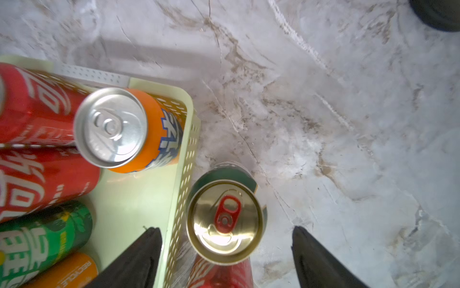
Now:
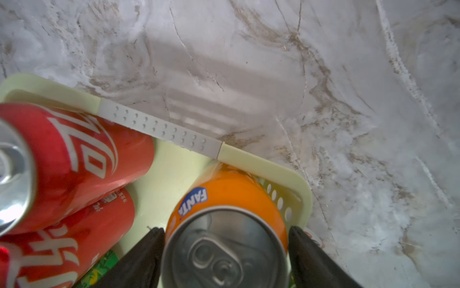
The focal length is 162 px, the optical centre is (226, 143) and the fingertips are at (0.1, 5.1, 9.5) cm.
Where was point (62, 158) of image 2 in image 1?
[22, 87]
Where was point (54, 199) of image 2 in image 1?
[16, 111]
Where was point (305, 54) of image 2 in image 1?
[217, 32]
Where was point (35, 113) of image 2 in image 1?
[7, 65]
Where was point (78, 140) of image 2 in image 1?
[36, 82]
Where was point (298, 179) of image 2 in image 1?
[182, 93]
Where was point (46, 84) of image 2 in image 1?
[20, 58]
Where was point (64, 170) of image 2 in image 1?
[23, 94]
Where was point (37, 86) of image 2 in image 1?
[14, 61]
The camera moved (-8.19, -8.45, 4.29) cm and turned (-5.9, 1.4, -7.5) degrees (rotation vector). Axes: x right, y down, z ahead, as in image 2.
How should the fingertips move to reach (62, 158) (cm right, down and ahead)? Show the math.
In image 1: (22, 87)
Lens distortion: small
With the camera's turn undone = (22, 87) rotated by (5.9, -1.4, 7.5) degrees = (11, 36)
Shift in y = 36 - 158 = -122 px
Pixels from centre = 36 - 143 = -107 px
Depth = (focal length · move down - pixels from centre · move ahead) / shift = (162 · (-8.45) - (-107) · 4.29) / (-122) = (-1368.9 - (-459.03)) / (-122) = -909.87 / (-122) = 7.5 cm
Right of the camera = (x - centre x) · depth / focal length = (62 - 226) · 7.5 / 162 = -7.6 cm
Down from the camera = (y - centre y) · depth / focal length = (158 - 143) · 7.5 / 162 = 0.7 cm
Offset = (right, down, depth) - fingertips = (-7.6, 0.7, 7.5) - (0.1, 5.1, 9.5) = (-7.7, -4.4, -2.0) cm
Between the fingers? no
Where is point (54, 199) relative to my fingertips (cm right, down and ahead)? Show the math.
In image 1: (16, 111)
Lens distortion: small
With the camera's turn undone = (16, 111) rotated by (5.9, -1.4, 7.5) degrees = (5, 62)
Shift in y = 62 - 199 = -137 px
Pixels from centre = 62 - 143 = -81 px
Depth = (focal length · move down - pixels from centre · move ahead) / shift = (162 · (-8.45) - (-81) · 4.29) / (-137) = (-1368.9 - (-347.49)) / (-137) = -1021.41 / (-137) = 7.5 cm
Right of the camera ≈ -8.1 cm
Down from the camera ≈ 2.4 cm
Offset = (right, down, depth) - fingertips = (-8.1, 2.4, 7.5) - (0.1, 5.1, 9.5) = (-8.2, -2.7, -2.0) cm
Between the fingers? no
